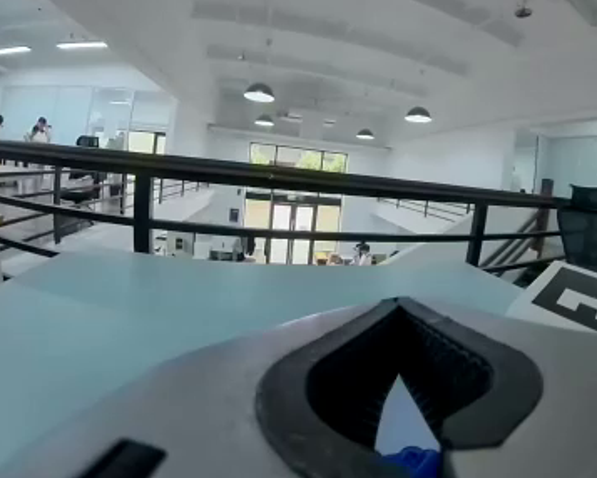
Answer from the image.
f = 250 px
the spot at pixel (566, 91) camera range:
7.4 feet
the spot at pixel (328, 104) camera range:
18.8 feet
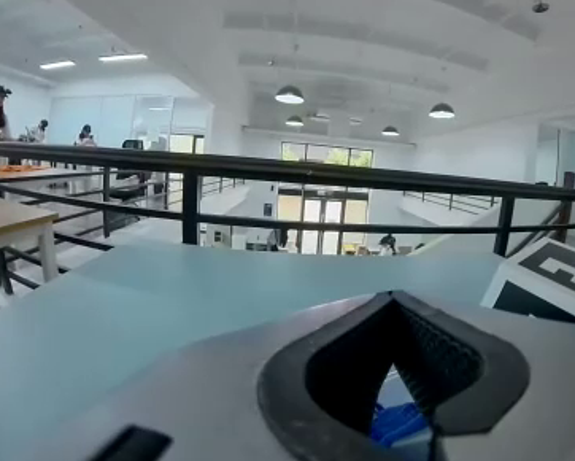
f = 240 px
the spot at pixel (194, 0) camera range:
8.4 feet
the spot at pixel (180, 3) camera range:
7.6 feet
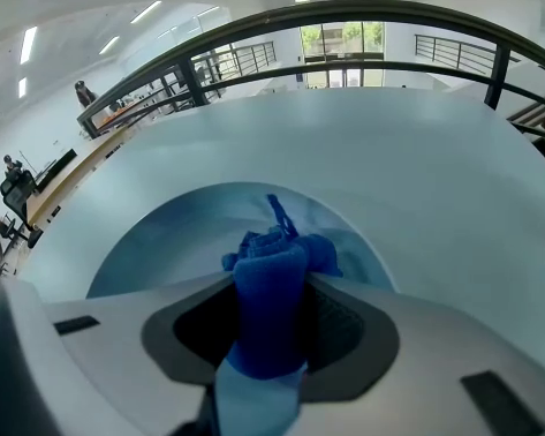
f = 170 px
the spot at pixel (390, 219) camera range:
0.5 feet
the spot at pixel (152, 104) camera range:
2.6 feet
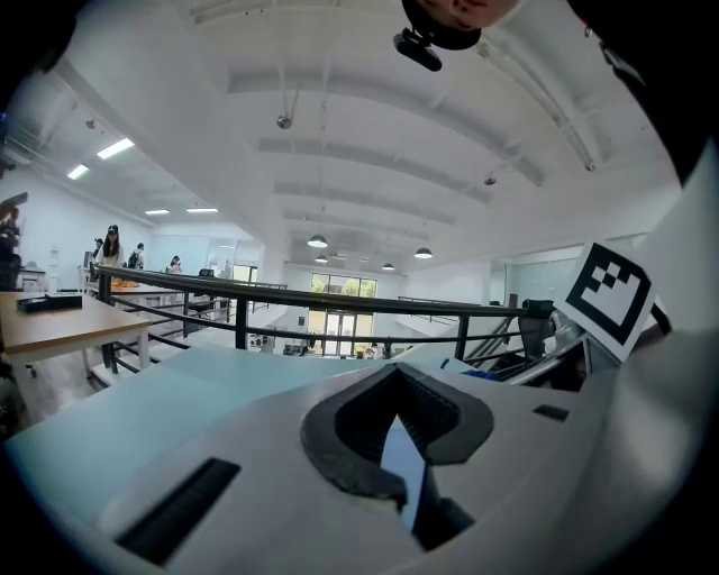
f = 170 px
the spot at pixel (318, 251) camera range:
21.2 feet
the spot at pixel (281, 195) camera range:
14.4 feet
